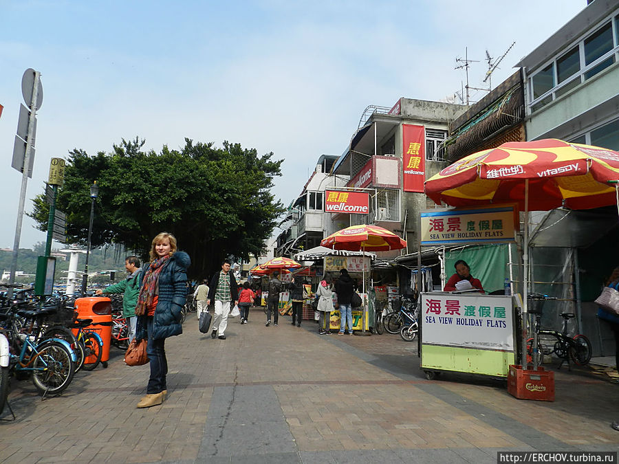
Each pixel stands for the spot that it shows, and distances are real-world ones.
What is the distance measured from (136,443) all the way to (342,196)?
17.9m

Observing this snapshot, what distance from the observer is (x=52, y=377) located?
5023mm

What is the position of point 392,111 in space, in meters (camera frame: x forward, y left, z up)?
(22.59, -4.63, 6.72)

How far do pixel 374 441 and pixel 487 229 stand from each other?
12.7 feet

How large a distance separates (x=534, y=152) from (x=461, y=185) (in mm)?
902

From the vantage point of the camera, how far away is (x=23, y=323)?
18.6 feet

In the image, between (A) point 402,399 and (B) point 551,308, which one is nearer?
(A) point 402,399

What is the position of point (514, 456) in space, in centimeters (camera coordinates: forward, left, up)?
(326, -165, -181)

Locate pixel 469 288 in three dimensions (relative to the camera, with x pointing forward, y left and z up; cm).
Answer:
(625, -247, -87)

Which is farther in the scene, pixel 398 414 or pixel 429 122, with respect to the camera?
pixel 429 122

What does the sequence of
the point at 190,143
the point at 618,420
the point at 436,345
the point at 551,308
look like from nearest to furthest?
the point at 618,420 → the point at 436,345 → the point at 551,308 → the point at 190,143

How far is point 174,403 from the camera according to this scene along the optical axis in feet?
15.2

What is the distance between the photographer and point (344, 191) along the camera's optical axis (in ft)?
67.9

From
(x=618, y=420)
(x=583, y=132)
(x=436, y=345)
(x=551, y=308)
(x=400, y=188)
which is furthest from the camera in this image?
(x=400, y=188)

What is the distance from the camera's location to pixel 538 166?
4605mm

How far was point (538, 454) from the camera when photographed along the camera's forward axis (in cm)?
330

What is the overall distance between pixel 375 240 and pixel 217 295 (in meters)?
5.28

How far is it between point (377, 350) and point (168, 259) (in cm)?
596

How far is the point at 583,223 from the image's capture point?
8.52m

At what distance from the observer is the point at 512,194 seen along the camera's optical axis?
22.0ft

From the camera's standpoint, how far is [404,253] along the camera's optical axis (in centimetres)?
2055

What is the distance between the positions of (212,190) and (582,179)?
68.0 feet
